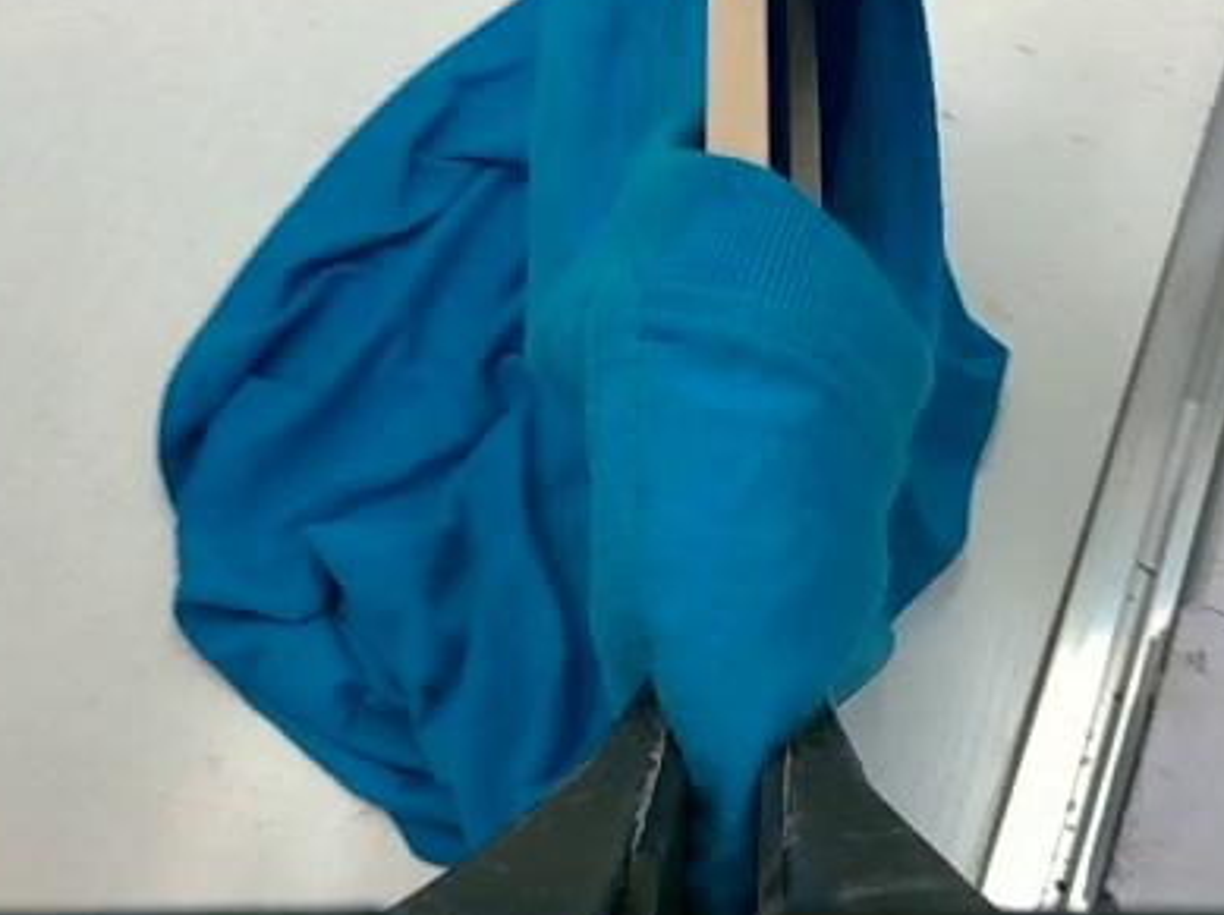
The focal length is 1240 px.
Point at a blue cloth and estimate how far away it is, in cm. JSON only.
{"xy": [646, 466], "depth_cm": 12.3}
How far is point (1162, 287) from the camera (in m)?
0.502
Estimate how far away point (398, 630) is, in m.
0.402
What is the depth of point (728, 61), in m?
0.138
